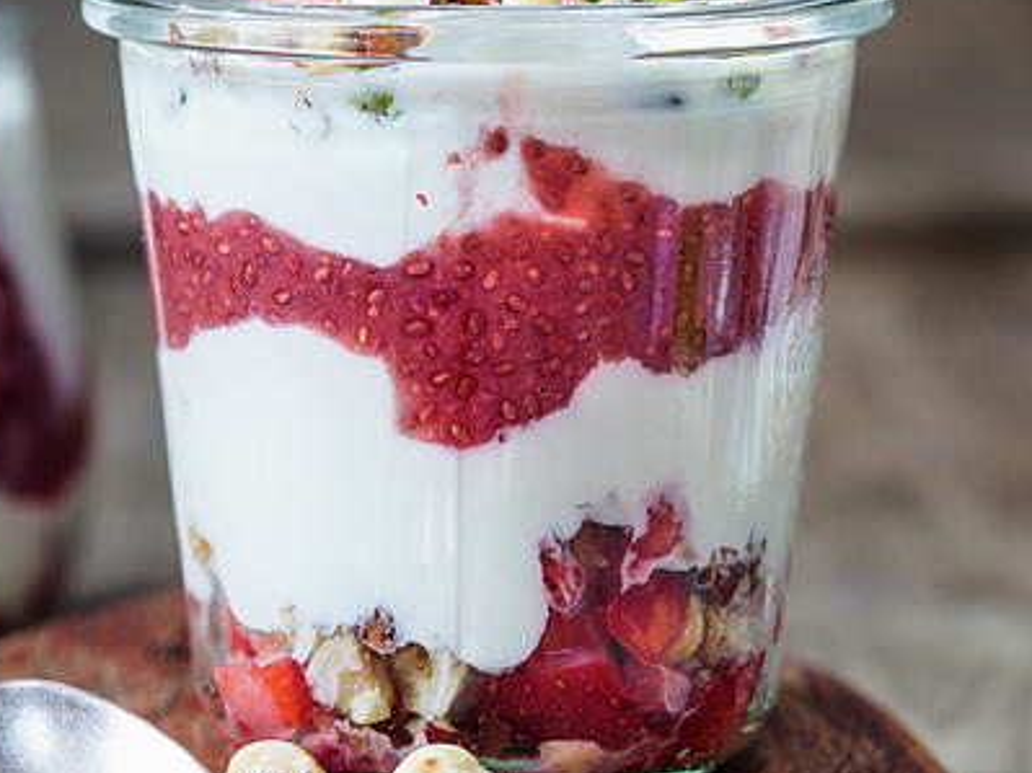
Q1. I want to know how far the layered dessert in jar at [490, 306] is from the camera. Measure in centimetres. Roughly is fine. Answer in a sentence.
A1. The distance from the camera to the layered dessert in jar at [490, 306] is 39cm.

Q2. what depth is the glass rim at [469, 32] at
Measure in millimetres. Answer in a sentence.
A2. The range from the camera to the glass rim at [469, 32] is 387mm.

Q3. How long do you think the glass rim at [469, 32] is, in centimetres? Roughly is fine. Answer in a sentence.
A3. The length of the glass rim at [469, 32] is about 9cm.

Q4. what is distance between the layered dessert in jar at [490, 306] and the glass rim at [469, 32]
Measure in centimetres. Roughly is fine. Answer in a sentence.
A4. As the crow flies, the layered dessert in jar at [490, 306] to the glass rim at [469, 32] is 3cm.

